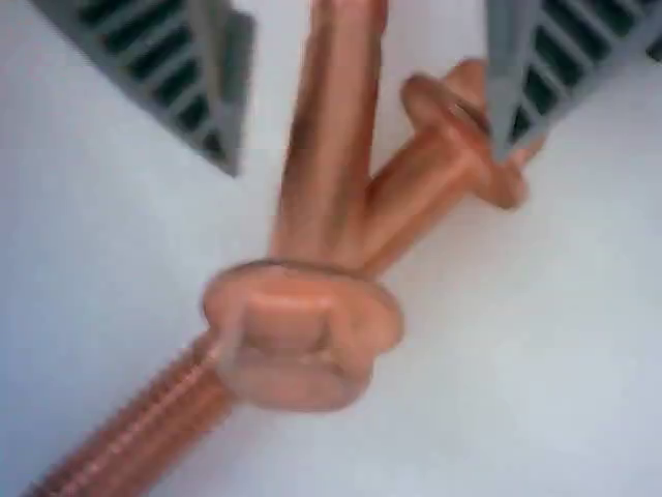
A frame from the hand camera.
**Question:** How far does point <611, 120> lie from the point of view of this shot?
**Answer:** 11.1 cm

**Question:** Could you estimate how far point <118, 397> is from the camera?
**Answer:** 14.4 cm

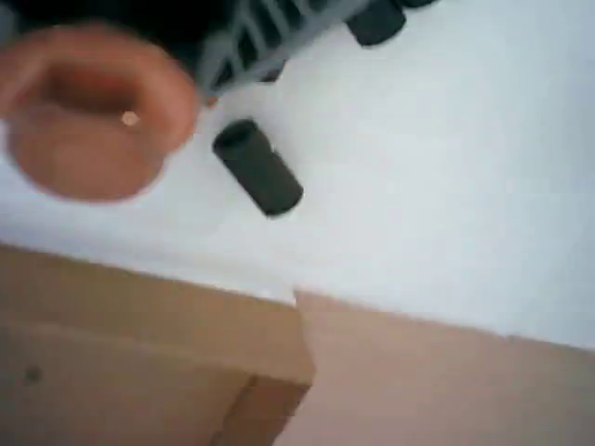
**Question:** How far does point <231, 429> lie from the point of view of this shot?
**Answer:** 25.9 cm

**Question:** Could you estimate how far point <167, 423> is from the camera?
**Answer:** 26.7 cm

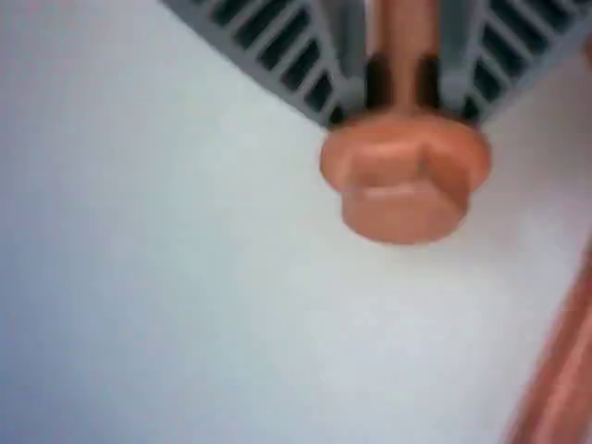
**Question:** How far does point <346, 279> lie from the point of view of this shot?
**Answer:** 13.1 cm

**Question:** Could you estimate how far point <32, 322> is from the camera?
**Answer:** 14.5 cm

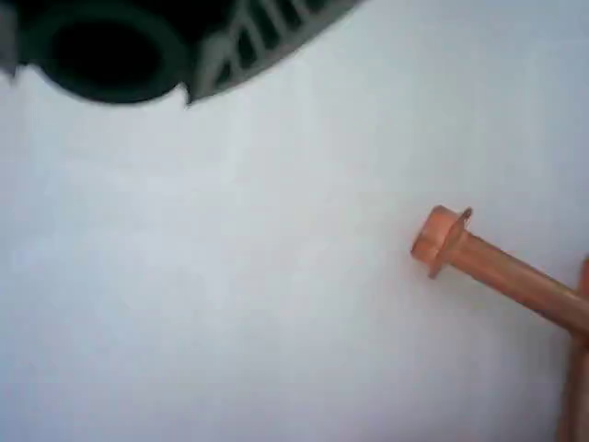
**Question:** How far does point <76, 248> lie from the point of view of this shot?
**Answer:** 25.3 cm

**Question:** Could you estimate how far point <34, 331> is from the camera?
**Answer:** 26.5 cm

